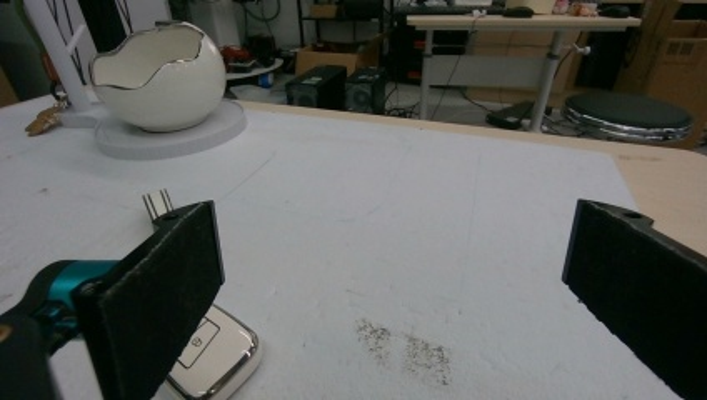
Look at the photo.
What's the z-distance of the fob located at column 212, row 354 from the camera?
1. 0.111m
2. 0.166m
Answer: 2
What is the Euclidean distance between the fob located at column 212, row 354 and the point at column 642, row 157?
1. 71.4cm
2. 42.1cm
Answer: 2
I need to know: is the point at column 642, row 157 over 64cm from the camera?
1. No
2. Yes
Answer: 1
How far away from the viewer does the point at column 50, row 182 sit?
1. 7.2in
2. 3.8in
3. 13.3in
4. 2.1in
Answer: 3
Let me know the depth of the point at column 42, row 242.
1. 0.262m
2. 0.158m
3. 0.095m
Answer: 1
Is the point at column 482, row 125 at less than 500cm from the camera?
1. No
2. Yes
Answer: 2
